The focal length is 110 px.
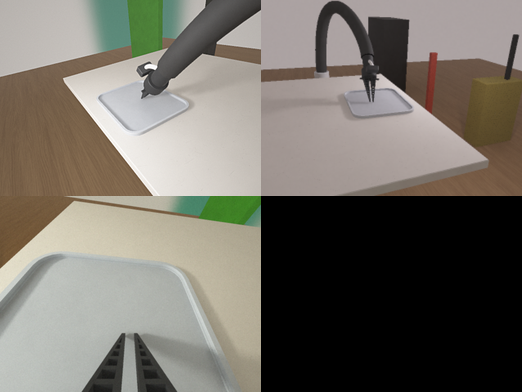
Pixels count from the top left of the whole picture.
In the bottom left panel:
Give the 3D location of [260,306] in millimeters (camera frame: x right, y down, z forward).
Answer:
(234, 22, 195)

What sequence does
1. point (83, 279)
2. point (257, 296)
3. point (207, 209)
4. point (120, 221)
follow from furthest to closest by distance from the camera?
point (207, 209) → point (120, 221) → point (257, 296) → point (83, 279)

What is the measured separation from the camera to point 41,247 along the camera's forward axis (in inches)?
8.71

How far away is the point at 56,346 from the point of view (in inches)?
4.53

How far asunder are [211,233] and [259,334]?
0.38m

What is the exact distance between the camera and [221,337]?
14.8 centimetres

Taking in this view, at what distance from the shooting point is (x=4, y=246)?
5.077 feet

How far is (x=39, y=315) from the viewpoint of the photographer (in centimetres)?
13.3

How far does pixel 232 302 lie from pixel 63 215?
484mm

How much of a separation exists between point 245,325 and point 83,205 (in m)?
0.58

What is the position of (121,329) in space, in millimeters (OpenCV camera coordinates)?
(-11, 44, 135)

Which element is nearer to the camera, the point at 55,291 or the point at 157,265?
the point at 55,291

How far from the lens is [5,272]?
0.17m

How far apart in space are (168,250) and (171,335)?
0.22m

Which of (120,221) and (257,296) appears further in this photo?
(120,221)

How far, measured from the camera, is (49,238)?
0.25m

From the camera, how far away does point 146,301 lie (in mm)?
167

